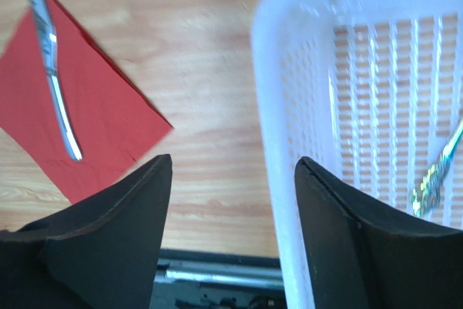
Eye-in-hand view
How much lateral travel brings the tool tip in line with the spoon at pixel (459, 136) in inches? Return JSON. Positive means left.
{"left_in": -7.7}
